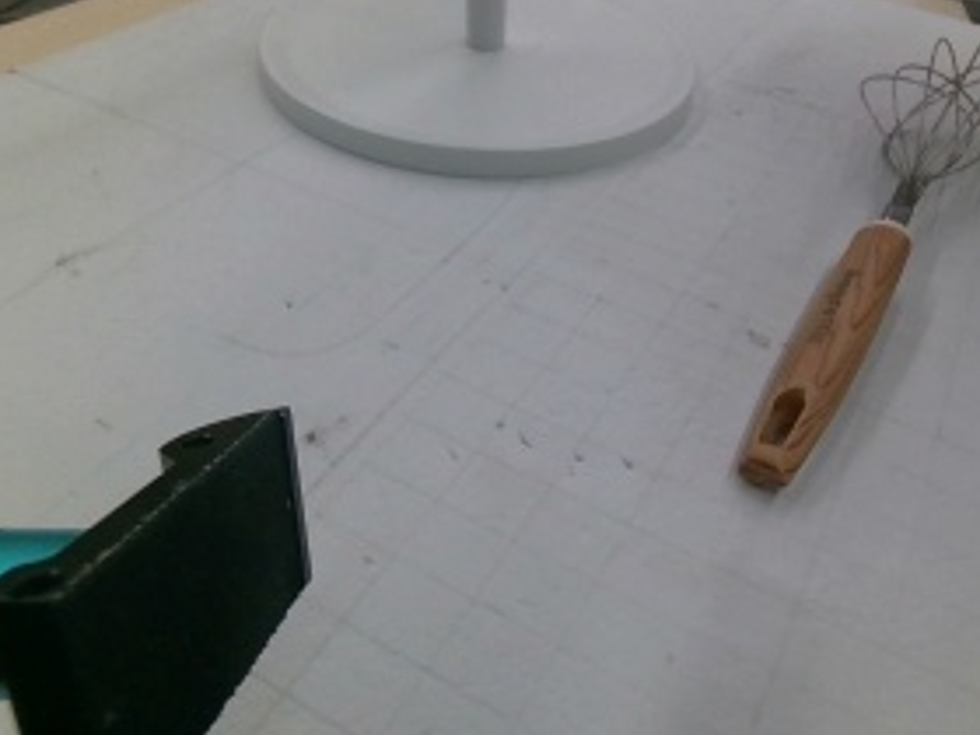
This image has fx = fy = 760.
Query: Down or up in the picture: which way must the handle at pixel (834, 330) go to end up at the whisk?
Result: up
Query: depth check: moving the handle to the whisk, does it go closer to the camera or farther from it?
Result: farther
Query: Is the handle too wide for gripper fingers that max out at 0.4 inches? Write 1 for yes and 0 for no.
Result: 1
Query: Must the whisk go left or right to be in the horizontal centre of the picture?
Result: left
